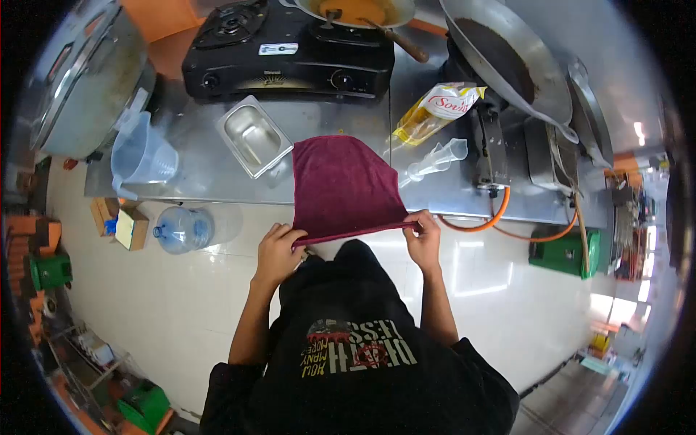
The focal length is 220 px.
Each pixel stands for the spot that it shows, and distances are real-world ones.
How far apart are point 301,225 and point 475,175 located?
0.54 meters

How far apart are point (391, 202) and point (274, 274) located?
0.32 metres

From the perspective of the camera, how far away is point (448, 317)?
39.4 cm

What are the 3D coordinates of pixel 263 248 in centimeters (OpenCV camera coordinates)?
(-15.4, 5.9, 39.5)

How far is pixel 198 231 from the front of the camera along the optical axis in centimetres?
101.1

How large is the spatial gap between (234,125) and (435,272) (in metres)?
0.54

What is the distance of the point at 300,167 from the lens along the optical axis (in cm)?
51.1

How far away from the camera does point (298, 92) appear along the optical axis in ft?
1.65

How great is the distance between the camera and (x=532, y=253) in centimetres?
148.2

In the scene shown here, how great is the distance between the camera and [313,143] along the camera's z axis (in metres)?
0.52

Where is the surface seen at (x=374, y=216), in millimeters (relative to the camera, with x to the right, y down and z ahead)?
(69, -2, 527)

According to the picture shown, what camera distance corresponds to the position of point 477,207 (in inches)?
23.19

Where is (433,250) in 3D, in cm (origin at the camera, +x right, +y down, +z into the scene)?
(17.2, 6.6, 41.1)

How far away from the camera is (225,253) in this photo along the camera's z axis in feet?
4.18

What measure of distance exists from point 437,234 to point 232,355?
46.9cm

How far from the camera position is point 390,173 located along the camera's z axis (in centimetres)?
53.1
